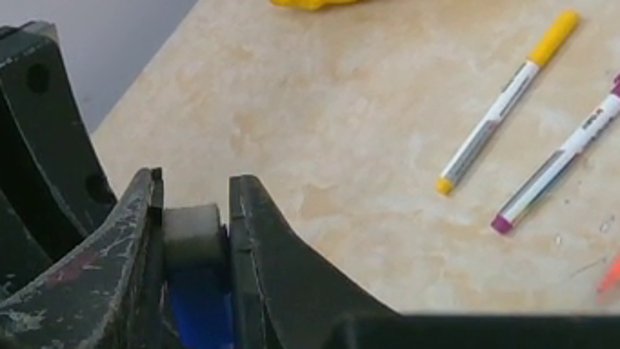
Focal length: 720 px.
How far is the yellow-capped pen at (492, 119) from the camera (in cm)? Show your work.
Actual size ~ 14.3 cm
Endpoints: (439, 191), (574, 11)
Size in the image = sqrt((574 - 439)**2 + (191 - 11)**2) = 225 px
Depth = focal length * actual size / size in the image = 720 * 14.3 / 225 = 45.8 cm
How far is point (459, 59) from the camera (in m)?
0.49
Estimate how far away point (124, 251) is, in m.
0.10
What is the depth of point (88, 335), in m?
0.07
